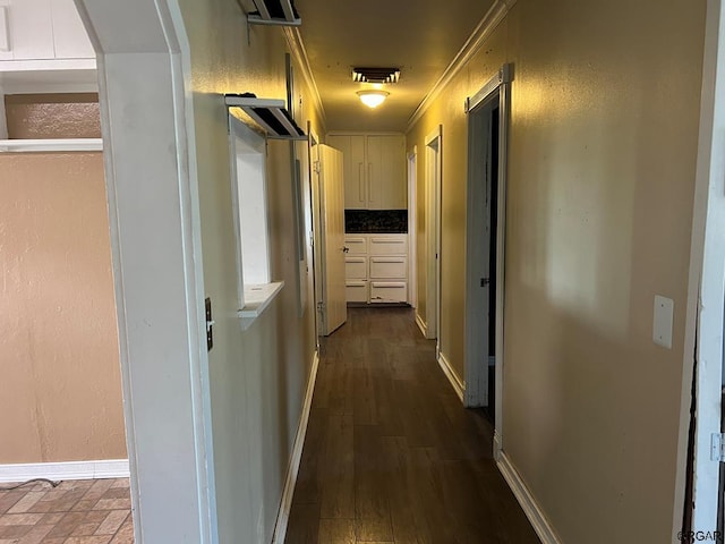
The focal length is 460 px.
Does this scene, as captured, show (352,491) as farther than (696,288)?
Yes

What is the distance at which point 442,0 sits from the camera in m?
2.29

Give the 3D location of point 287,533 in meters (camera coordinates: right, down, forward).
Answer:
(-0.32, 1.13, 2.00)

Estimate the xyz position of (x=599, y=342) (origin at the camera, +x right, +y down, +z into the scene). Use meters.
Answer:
(0.75, 0.22, 1.47)

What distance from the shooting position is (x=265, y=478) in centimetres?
177

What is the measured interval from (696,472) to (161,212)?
4.15 feet

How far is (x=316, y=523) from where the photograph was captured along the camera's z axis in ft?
6.80

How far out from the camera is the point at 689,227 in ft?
3.45

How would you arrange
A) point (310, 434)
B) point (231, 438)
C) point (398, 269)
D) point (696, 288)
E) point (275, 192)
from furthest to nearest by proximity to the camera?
point (398, 269)
point (310, 434)
point (275, 192)
point (231, 438)
point (696, 288)

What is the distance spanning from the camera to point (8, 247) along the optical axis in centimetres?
225

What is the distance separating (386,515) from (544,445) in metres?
0.77

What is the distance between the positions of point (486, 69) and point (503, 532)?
237cm

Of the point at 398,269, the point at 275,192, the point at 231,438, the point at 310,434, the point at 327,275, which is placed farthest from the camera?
the point at 398,269

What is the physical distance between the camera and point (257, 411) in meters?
1.67

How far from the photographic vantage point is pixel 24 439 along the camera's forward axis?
94.1 inches

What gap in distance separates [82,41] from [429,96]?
301 centimetres

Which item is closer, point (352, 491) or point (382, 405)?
point (352, 491)

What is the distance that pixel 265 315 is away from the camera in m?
1.85

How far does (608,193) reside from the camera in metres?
1.42

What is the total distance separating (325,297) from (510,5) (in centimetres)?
335

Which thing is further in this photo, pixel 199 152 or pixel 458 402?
pixel 458 402

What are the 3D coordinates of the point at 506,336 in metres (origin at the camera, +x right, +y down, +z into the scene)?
(0.75, 0.33, 2.40)

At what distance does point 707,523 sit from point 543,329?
956 millimetres
